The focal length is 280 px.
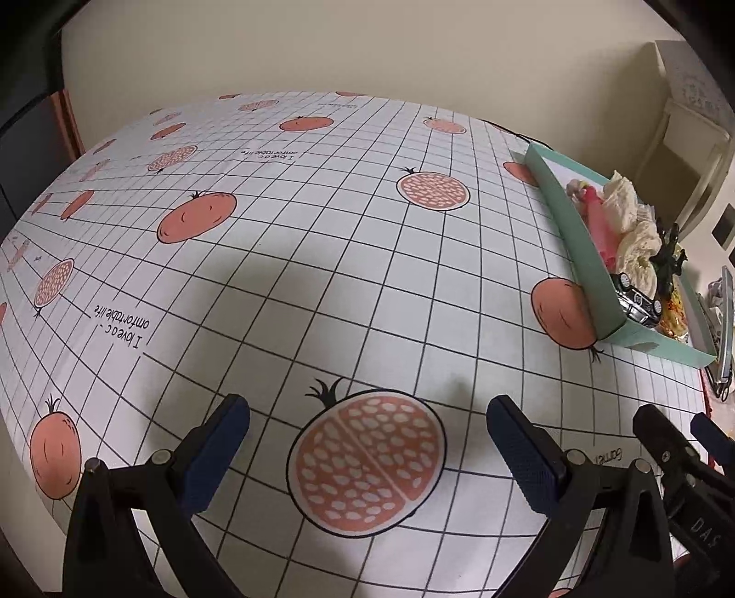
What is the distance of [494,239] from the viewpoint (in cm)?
19.2

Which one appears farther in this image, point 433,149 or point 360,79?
point 360,79

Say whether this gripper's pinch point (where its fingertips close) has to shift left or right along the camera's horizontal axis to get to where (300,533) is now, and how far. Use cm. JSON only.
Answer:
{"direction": "left", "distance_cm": 2.6}

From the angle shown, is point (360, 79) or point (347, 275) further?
point (360, 79)

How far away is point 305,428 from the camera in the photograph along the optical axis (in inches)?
4.43

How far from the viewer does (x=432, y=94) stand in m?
0.425

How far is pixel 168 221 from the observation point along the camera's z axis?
182 mm

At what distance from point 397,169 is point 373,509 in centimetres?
26.1

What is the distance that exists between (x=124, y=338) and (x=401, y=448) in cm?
16.8

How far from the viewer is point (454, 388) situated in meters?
0.127

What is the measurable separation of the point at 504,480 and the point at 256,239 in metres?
0.199

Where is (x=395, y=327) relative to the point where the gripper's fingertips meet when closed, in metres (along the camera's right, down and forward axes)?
(0.015, -0.029, 0.013)

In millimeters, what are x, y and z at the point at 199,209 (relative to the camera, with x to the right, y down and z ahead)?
(-137, -89, 191)

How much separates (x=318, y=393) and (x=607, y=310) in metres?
0.191

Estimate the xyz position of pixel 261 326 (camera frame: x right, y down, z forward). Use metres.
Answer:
(-0.054, 0.005, 0.138)

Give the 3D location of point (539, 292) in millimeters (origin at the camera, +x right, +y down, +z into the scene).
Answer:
(119, -17, 167)

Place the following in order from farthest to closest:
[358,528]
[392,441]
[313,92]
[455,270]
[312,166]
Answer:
1. [313,92]
2. [312,166]
3. [455,270]
4. [392,441]
5. [358,528]

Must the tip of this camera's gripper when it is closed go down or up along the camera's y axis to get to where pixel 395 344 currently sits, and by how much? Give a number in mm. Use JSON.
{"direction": "up", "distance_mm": 21}

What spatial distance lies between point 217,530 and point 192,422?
5.2 centimetres

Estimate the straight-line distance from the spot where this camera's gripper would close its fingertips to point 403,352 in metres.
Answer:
0.026

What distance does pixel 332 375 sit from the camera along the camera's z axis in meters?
0.127

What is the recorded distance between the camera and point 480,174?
0.829 ft

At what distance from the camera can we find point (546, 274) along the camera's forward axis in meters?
0.178

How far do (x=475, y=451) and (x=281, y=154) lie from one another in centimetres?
29.7

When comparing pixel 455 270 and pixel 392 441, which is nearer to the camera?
pixel 392 441

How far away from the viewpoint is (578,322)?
156mm

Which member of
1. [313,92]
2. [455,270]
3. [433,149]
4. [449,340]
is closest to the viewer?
[449,340]
